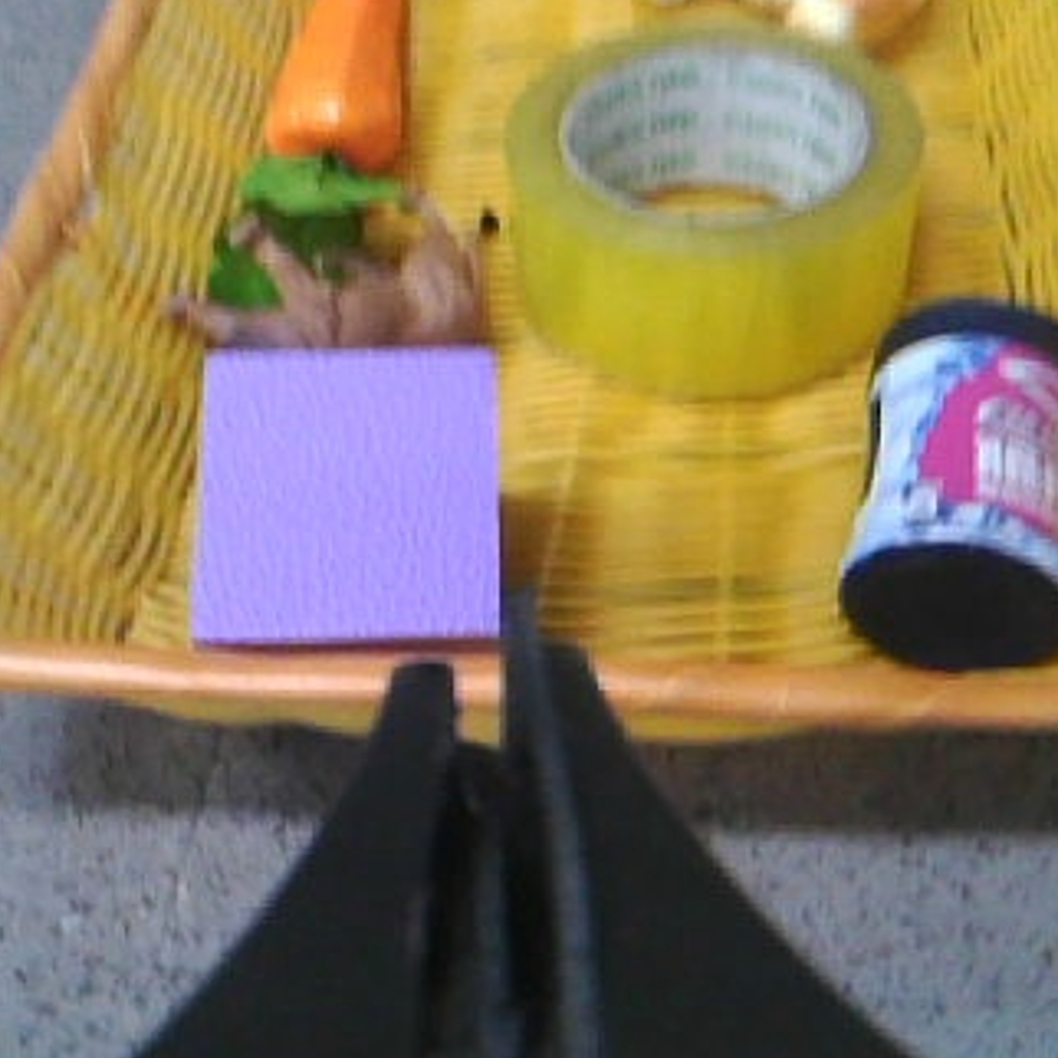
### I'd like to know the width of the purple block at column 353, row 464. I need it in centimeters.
5.8

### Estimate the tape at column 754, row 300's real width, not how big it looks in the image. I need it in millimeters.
100

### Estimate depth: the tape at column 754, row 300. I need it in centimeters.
39.7

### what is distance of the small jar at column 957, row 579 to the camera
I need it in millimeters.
327

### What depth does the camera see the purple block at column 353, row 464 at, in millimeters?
322

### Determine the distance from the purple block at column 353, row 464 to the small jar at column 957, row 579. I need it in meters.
0.124

